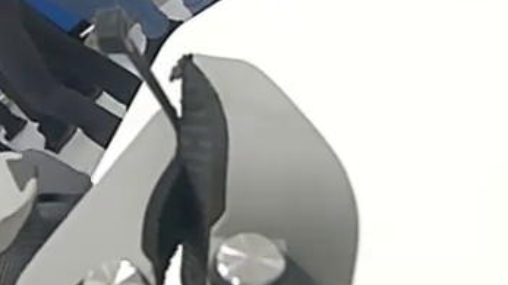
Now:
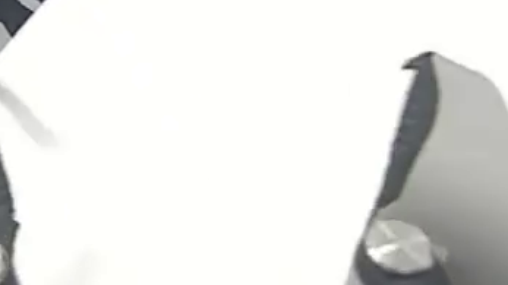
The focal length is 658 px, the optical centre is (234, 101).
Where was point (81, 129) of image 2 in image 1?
hidden
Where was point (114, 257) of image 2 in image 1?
out of view
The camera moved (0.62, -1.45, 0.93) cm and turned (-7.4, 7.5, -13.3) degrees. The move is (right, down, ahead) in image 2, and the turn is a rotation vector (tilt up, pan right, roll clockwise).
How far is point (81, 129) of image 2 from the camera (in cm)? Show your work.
Same point in image 1: hidden, so can't triangulate
Estimated depth ≈ 44.6 cm
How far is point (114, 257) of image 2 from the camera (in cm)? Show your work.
Same point in image 1: out of view, so can't triangulate
Estimated depth ≈ 33.9 cm
